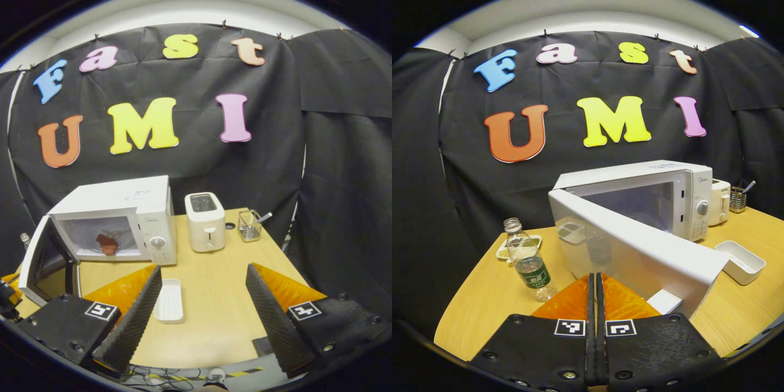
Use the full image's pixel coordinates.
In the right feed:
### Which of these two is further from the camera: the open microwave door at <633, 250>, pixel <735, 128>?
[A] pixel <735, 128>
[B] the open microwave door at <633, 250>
[A] pixel <735, 128>

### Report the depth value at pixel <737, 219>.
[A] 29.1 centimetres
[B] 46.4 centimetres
[B] 46.4 centimetres

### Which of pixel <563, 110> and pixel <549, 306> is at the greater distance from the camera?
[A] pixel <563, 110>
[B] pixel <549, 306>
[A] pixel <563, 110>

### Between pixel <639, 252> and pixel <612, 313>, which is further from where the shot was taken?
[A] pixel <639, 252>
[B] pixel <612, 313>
[A] pixel <639, 252>

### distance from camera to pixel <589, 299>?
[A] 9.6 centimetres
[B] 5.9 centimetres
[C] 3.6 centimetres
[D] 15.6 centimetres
[A] 9.6 centimetres

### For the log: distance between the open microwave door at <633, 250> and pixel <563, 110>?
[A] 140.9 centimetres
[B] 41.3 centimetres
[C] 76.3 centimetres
[C] 76.3 centimetres

